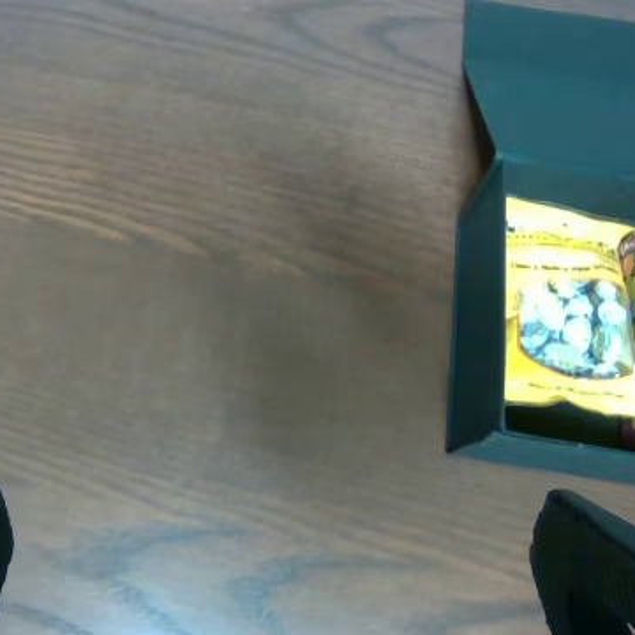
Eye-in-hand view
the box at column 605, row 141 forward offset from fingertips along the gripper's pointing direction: 0.345 m
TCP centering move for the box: right by 0.239 m, up by 0.007 m
